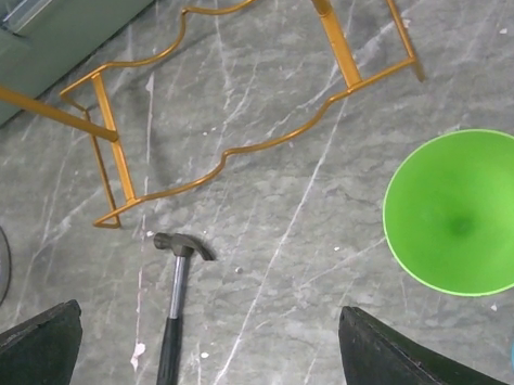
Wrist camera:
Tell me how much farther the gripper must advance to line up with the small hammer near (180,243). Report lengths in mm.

235 millimeters

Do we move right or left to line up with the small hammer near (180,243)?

Left

